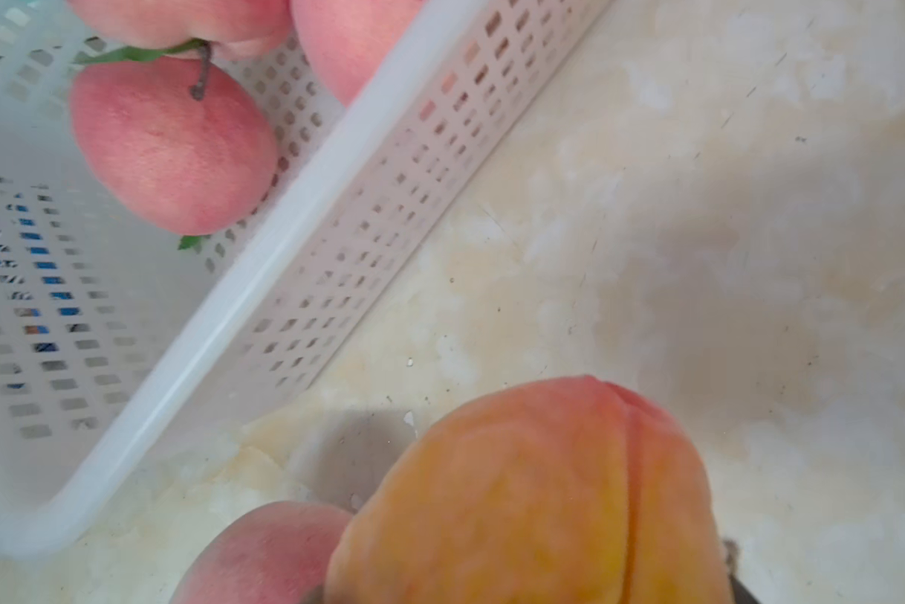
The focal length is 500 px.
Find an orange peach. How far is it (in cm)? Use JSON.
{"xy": [519, 591], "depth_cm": 6.9}
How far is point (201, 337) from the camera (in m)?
0.14
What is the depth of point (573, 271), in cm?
21.3
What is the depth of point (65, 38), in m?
0.26
